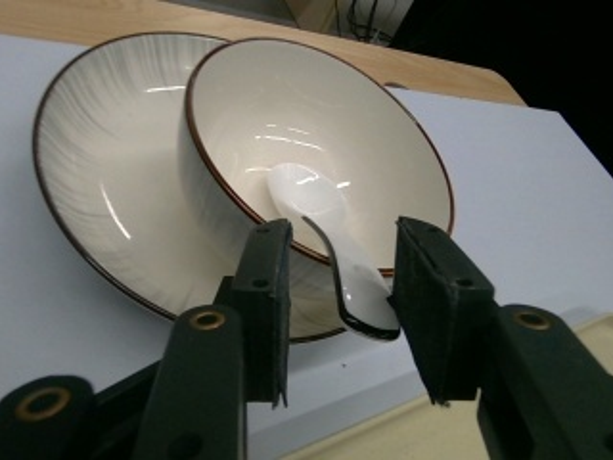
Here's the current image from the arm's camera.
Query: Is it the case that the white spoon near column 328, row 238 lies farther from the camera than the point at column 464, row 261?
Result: yes
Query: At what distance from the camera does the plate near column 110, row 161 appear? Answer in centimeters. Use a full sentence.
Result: The z-distance from the camera to the plate near column 110, row 161 is 18.2 cm.
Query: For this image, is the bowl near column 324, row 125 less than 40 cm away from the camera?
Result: yes
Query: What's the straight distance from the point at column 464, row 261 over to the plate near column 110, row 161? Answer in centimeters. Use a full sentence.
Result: The vector from the point at column 464, row 261 to the plate near column 110, row 161 has a length of 15.9 cm.
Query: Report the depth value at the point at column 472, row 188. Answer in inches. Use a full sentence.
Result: The point at column 472, row 188 sits 12.8 in from the camera.
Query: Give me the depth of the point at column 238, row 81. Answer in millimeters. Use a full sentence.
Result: From the lens, the point at column 238, row 81 is about 170 mm away.
